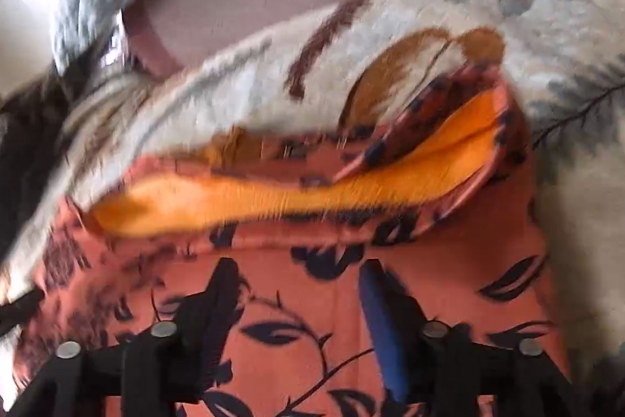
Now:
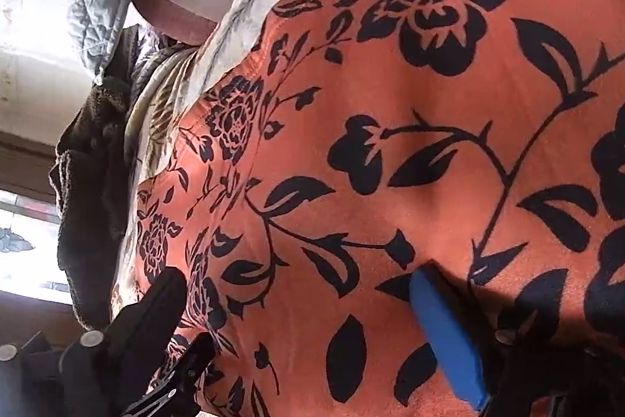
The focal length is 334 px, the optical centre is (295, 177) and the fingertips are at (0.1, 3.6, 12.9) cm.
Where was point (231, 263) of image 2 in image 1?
[126, 333]
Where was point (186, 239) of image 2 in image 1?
[92, 281]
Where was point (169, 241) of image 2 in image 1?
[76, 270]
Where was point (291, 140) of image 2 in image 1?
[198, 274]
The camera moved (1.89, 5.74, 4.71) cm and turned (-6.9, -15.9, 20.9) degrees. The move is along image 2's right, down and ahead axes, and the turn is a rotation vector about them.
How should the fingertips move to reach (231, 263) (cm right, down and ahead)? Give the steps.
Match in image 1: (126, 333)
Lens distortion: too large to triangulate
Depth by eye ≈ 15.4 cm
Right of the camera ≈ -3.1 cm
Down from the camera ≈ 4.1 cm
From the fingertips = (right, down, depth) - fingertips = (-3.1, 4.1, 15.4) - (0.1, 3.6, 12.9) = (-3.2, 0.5, 2.5) cm
Would closing now pinch that exact spot? no
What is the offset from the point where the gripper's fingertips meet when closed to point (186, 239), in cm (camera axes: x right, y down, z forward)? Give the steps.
Match in image 1: (92, 281)
Lens distortion: too large to triangulate
Depth by eye ≈ 25.2 cm
Right of the camera ≈ -8.7 cm
Down from the camera ≈ 5.0 cm
From the fingertips = (right, down, depth) - fingertips = (-8.7, 5.0, 25.2) - (0.1, 3.6, 12.9) = (-8.8, 1.4, 12.3) cm
Would closing now pinch that exact spot? no
